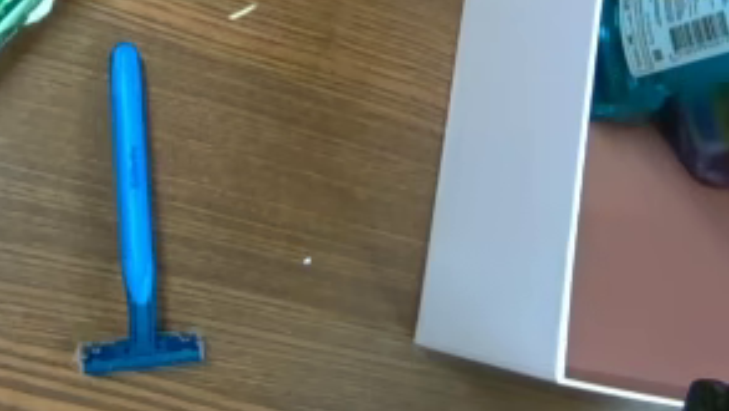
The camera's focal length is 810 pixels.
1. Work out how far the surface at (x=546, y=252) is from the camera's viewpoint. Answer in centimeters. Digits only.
25.3
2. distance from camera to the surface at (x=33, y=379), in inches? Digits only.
10.6
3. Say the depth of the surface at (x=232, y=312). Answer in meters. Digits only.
0.297
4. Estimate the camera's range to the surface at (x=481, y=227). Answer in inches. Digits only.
11.5
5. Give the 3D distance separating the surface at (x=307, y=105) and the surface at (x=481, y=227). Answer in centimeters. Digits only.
8.1
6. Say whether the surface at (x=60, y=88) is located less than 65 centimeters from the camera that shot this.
Yes.
